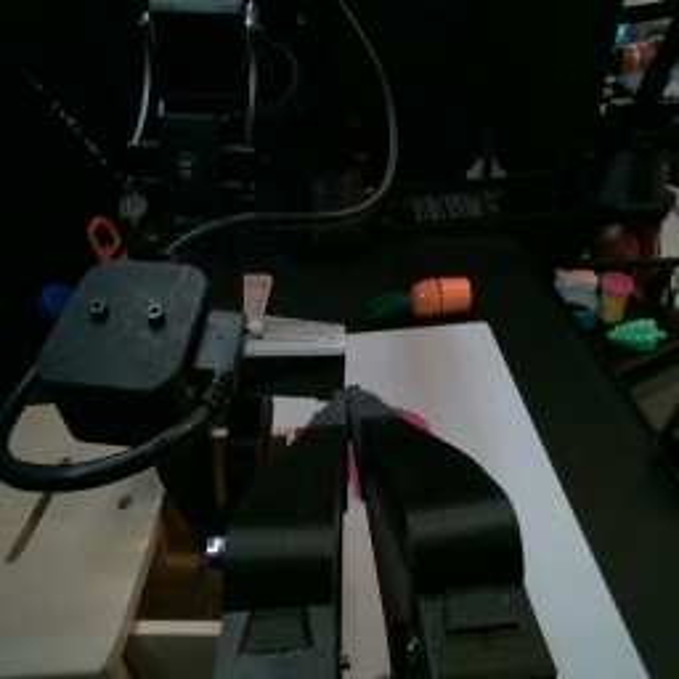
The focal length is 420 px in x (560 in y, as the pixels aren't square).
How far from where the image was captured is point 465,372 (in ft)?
1.40

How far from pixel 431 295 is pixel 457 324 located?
1.58 inches

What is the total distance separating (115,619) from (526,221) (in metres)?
0.66

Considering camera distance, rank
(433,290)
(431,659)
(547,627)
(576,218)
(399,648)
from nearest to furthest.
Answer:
(431,659)
(399,648)
(547,627)
(433,290)
(576,218)

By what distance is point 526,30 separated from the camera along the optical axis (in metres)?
0.70

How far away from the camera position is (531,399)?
1.297 ft

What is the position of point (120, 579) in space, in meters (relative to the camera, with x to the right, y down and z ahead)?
(-0.102, 0.081, 0.189)

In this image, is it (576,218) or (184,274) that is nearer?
(184,274)

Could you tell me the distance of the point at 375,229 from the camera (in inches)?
25.25

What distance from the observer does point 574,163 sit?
715 mm

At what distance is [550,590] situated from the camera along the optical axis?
27.2 cm

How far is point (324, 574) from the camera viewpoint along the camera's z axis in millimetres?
70

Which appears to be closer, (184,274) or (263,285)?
(184,274)

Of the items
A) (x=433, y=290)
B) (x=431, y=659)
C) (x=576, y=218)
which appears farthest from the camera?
(x=576, y=218)

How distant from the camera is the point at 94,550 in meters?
0.20

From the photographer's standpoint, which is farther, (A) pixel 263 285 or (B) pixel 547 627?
(A) pixel 263 285

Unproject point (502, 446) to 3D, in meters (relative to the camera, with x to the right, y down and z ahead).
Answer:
(0.138, 0.066, 0.356)

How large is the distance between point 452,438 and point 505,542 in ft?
1.00

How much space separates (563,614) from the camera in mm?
262

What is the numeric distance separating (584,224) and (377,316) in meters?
0.41

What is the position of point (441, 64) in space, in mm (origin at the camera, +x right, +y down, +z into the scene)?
(171, -362, 709)
